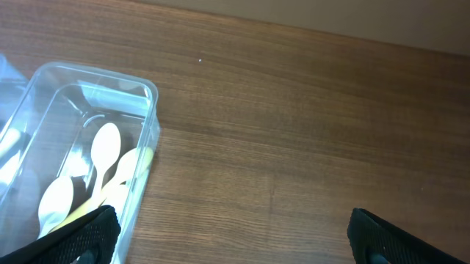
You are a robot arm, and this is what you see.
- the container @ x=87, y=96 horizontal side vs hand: left
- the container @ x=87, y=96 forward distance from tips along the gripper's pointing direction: 228 mm
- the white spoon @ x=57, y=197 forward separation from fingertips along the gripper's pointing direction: 154 mm
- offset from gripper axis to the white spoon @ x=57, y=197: left 214 mm, down 122 mm
